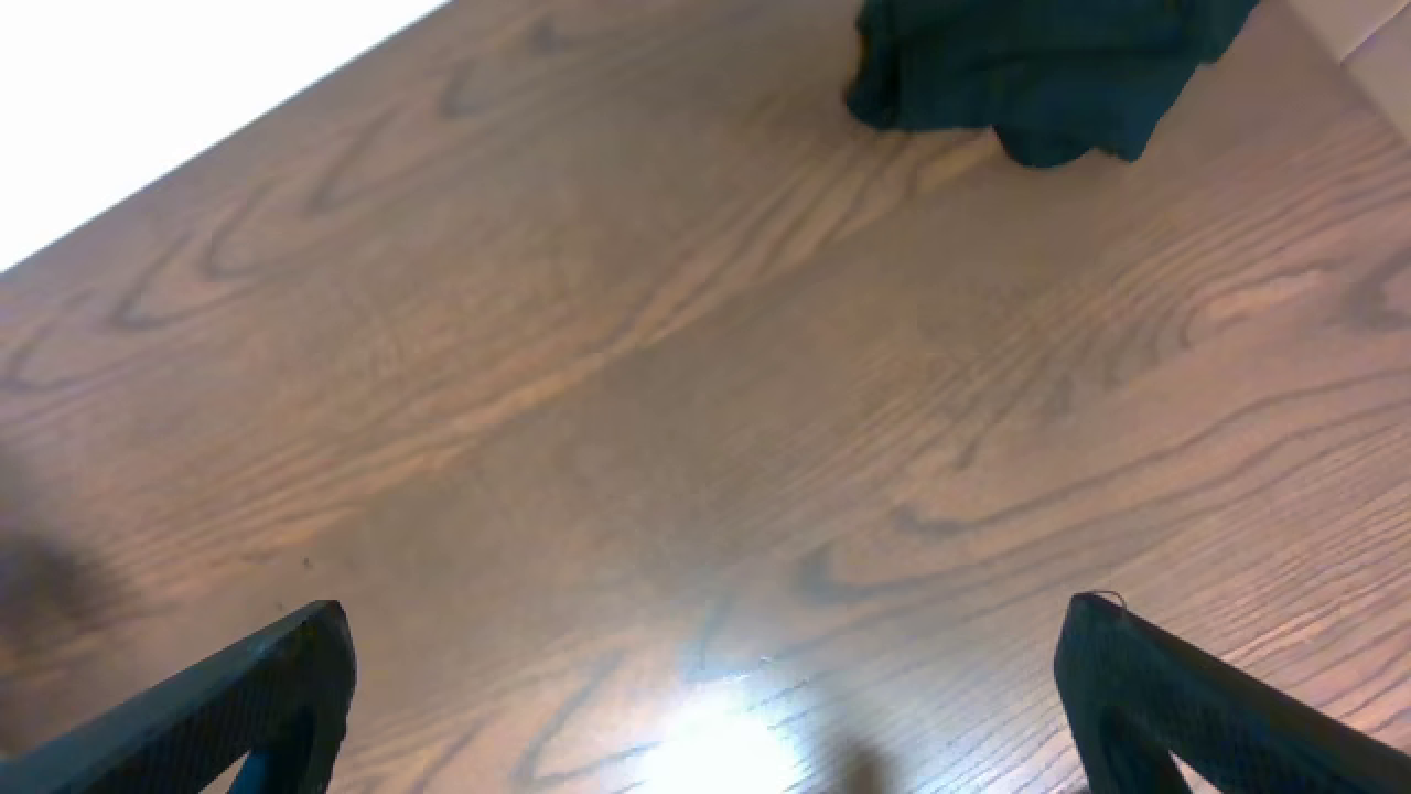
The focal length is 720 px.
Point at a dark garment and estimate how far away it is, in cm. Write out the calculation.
Location: (1065, 73)
Edge pixels: (854, 83), (1182, 83)
Apparent size = 1182 - 854 = 328 px
Real size ≈ 20.4 cm
Depth = focal length × real size / apparent size = 720 × 20.4 / 328 = 44.8 cm
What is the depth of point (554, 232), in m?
0.546
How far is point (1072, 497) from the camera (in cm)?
45.6
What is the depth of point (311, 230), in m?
0.583
